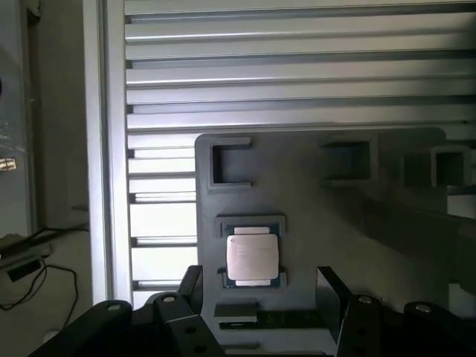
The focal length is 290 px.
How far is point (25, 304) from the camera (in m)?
1.110
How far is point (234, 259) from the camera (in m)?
0.236
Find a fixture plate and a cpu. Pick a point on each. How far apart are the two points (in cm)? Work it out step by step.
Fixture plate: pixel (349, 224), depth ≈ 24.9 cm
Cpu: pixel (253, 257), depth ≈ 23.5 cm
Gap in the image plane ≈ 8.7 cm
Depth gap = 24.9 − 23.5 = 1.4 cm
Total distance = √(gap in the image plane² + depth gap²) = √(8.7² + 1.4²) = 8.8 cm
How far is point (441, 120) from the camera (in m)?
0.252
